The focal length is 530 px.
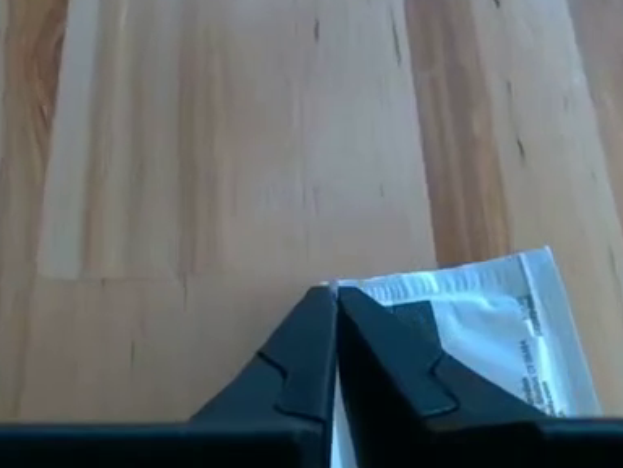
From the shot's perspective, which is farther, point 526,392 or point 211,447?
point 526,392

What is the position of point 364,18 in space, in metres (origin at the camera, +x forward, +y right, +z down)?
(0.128, 0.013, -0.053)

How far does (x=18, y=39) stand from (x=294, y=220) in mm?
79

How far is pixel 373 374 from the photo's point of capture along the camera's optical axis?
76 mm

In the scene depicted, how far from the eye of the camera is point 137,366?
0.104m

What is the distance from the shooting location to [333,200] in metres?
0.115

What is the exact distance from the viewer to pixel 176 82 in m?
0.121

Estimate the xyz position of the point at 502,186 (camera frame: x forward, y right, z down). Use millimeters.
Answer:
(119, 42, -11)

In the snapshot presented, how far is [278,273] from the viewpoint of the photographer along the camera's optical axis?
111 mm

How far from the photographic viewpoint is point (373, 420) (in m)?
0.077

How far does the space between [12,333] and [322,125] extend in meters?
0.079

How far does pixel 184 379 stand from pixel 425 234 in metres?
0.058

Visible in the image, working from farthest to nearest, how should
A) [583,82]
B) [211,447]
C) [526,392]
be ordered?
[583,82] → [526,392] → [211,447]

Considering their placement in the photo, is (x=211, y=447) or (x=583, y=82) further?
(x=583, y=82)

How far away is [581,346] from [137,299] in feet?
0.300

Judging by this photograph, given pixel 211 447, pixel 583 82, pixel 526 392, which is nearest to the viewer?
pixel 211 447

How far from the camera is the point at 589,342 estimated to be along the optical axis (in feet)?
0.364

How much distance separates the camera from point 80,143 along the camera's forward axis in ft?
0.379

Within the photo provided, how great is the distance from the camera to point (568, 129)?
12.3cm

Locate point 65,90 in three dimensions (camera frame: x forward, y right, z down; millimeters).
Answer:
(119, -57, -33)

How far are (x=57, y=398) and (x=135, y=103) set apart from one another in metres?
0.065
